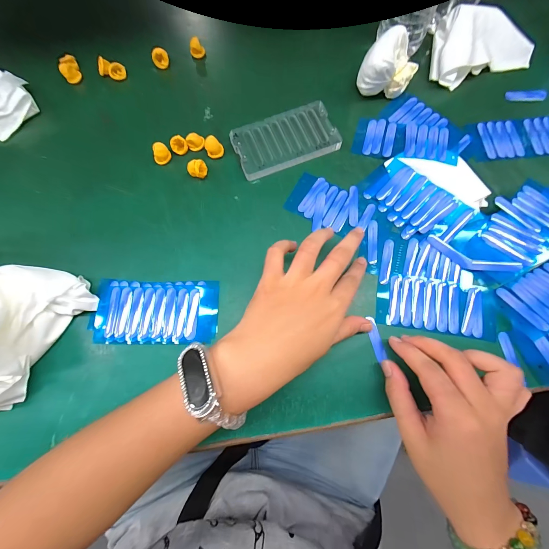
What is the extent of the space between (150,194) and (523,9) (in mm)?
662

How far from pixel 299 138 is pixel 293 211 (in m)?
0.09

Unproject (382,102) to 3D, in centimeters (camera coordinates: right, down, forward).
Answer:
(14.1, -22.4, 34.2)

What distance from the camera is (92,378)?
0.854 feet

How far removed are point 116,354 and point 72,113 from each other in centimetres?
33.8

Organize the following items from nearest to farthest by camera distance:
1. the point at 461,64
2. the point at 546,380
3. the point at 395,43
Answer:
the point at 546,380 → the point at 395,43 → the point at 461,64

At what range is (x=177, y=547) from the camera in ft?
0.74

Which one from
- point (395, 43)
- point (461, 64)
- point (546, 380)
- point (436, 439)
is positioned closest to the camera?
point (436, 439)

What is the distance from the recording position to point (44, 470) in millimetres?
182

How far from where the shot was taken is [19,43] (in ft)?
1.42

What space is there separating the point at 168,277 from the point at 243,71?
0.31 m

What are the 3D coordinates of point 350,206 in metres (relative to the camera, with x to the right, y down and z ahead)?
(0.087, -0.077, 0.301)

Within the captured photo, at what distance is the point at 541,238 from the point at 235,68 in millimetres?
423

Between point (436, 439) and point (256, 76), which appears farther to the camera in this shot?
point (256, 76)

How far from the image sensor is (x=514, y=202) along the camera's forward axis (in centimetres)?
27.8

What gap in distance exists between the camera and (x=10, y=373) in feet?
0.78

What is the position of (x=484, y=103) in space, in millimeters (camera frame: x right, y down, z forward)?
(270, -220, 338)

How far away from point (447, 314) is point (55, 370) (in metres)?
0.40

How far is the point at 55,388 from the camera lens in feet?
0.84

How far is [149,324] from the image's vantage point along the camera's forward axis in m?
0.27

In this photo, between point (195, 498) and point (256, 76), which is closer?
point (195, 498)

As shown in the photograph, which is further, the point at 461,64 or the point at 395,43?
the point at 461,64

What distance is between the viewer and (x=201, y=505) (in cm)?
32.5
